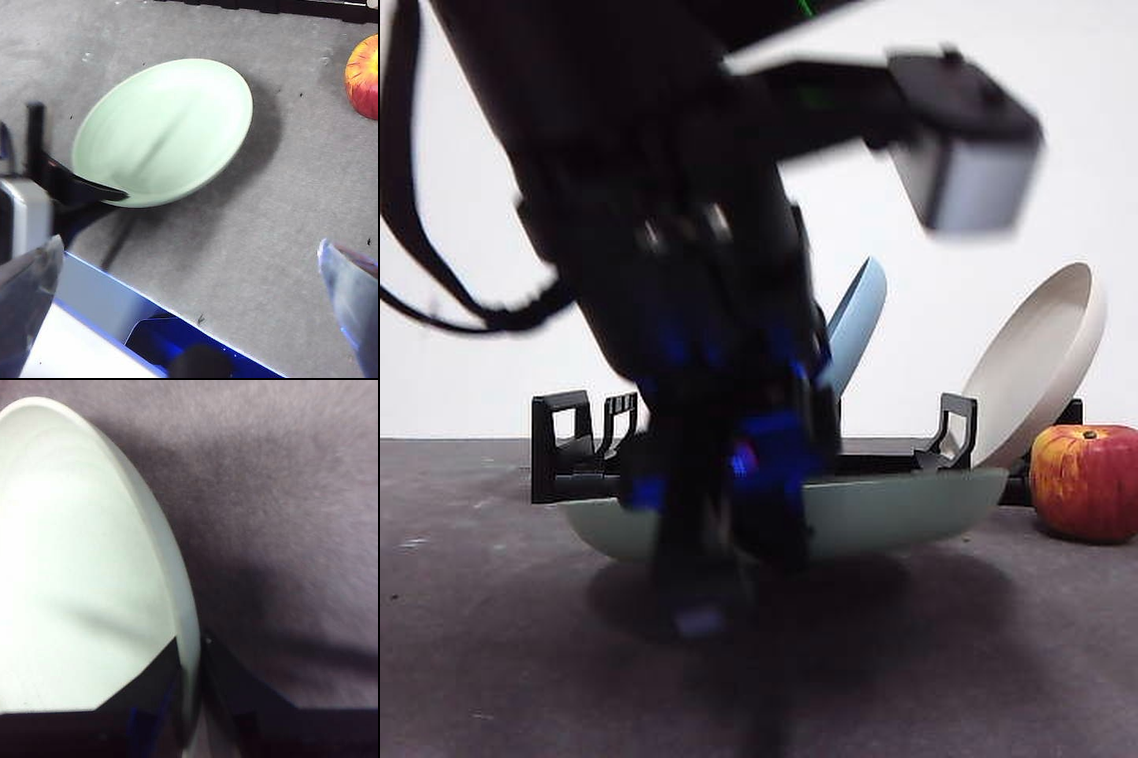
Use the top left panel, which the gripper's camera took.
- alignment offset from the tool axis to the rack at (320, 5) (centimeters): 14.0 right, then 10.0 up
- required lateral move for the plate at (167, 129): left
